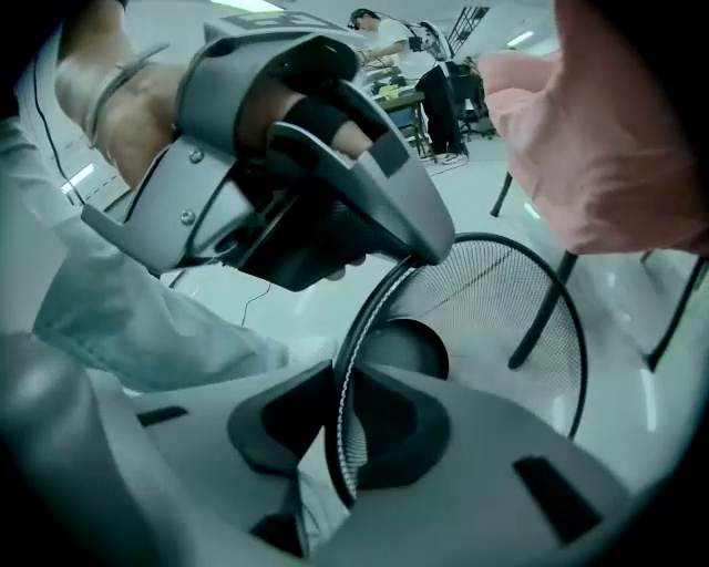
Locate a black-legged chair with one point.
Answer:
(542, 310)

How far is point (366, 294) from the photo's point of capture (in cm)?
55.2

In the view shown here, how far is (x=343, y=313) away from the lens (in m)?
0.535

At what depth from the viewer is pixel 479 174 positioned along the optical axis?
815 millimetres

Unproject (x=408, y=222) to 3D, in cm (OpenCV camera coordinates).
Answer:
(3.4, -3.3, 8.5)

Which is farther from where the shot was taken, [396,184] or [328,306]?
[328,306]

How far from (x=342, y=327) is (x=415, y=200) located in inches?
18.02

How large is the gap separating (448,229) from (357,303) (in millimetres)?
454

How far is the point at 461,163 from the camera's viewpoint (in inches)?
40.80

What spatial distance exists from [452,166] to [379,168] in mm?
1547

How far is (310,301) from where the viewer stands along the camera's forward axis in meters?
0.641

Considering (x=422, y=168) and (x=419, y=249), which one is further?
(x=419, y=249)

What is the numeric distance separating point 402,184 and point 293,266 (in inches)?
3.61

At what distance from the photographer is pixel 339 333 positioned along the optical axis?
19.21 inches

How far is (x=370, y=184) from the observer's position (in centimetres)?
7.0

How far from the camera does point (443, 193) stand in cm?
80.1

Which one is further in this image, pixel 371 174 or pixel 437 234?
pixel 437 234

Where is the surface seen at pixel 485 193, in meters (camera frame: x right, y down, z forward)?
(0.717, -0.463, 0.654)
